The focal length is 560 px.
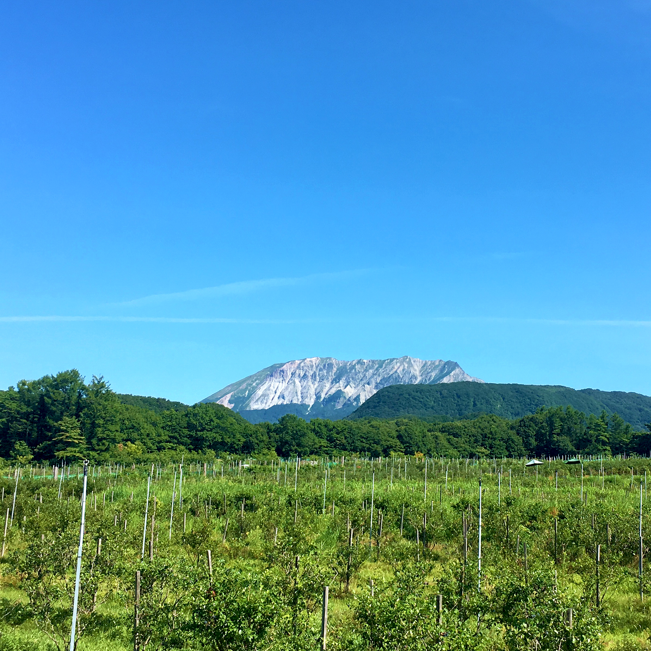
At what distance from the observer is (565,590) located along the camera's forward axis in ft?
57.6

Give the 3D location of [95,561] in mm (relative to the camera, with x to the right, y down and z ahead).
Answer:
(-8547, 8798, 20992)

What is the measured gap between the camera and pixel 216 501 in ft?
172

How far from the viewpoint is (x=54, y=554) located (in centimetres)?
2230

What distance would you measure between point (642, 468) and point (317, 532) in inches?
2327

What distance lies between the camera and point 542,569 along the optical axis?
66.1 feet

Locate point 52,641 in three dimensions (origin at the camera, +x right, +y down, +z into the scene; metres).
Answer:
(-10.28, 11.95, 21.27)

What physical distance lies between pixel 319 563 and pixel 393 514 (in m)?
18.0

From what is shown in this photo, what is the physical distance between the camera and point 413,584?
21015 mm

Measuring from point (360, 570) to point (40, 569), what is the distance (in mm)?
17983

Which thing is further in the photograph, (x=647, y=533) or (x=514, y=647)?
(x=647, y=533)

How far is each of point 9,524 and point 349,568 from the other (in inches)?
1088

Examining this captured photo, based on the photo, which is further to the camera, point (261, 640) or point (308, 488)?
point (308, 488)

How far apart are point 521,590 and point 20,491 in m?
48.3

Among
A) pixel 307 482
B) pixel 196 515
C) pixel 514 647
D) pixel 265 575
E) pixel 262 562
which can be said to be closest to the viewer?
pixel 514 647

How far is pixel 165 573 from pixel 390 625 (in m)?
8.61

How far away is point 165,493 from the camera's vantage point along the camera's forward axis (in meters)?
55.8

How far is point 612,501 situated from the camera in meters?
49.8

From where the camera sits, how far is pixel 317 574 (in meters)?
21.2

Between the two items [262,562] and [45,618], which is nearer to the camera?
[45,618]

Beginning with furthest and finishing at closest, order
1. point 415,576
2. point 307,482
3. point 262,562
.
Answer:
1. point 307,482
2. point 262,562
3. point 415,576

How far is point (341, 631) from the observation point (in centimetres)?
1795

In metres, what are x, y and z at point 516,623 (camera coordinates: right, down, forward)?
(5.08, 7.95, 14.95)
